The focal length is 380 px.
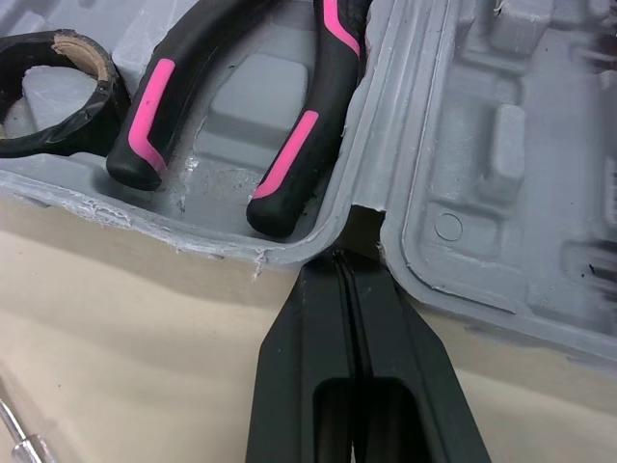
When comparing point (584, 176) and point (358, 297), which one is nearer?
point (358, 297)

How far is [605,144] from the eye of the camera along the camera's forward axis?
109 millimetres

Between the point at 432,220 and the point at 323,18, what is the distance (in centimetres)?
6.8

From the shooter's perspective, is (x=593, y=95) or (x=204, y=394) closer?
(x=204, y=394)

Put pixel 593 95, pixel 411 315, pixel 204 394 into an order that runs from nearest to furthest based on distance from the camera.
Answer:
1. pixel 411 315
2. pixel 204 394
3. pixel 593 95

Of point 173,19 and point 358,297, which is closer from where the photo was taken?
point 358,297

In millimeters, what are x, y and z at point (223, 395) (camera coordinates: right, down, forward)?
(-21, 41, 93)

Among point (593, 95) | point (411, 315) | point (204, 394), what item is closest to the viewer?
point (411, 315)

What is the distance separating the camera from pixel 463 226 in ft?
0.329

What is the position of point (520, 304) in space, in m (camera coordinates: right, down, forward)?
(0.044, 0.015, 0.078)

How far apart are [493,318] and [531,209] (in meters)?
0.042

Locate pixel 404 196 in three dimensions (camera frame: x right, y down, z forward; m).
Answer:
(0.022, -0.008, 0.085)

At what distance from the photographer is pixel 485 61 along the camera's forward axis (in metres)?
0.120

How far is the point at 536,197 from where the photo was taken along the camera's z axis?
10.3cm

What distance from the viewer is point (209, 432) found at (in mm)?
90

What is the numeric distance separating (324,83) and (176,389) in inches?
3.48

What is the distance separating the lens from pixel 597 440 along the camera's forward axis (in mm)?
92

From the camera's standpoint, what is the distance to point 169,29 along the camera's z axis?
110mm

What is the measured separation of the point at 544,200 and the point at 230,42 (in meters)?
0.103

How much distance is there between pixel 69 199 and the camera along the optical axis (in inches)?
3.31

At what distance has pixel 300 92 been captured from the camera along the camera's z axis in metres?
0.110

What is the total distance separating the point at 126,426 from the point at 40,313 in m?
0.040

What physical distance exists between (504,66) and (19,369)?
0.544ft
